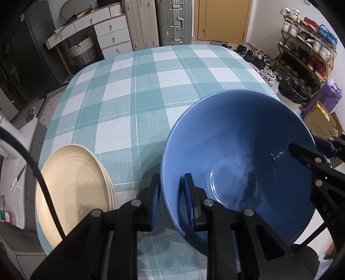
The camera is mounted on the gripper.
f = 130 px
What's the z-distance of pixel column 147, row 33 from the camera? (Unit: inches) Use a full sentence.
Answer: Along the camera's viewing axis, pixel column 147, row 33 is 39.3 inches out.
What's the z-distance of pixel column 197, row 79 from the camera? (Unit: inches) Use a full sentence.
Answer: Along the camera's viewing axis, pixel column 197, row 79 is 12.2 inches out.
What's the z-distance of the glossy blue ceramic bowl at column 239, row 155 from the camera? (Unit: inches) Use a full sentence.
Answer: Along the camera's viewing axis, the glossy blue ceramic bowl at column 239, row 155 is 6.5 inches out.
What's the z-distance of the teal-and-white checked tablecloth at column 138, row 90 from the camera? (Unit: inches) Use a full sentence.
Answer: Along the camera's viewing axis, the teal-and-white checked tablecloth at column 138, row 90 is 11.6 inches out.
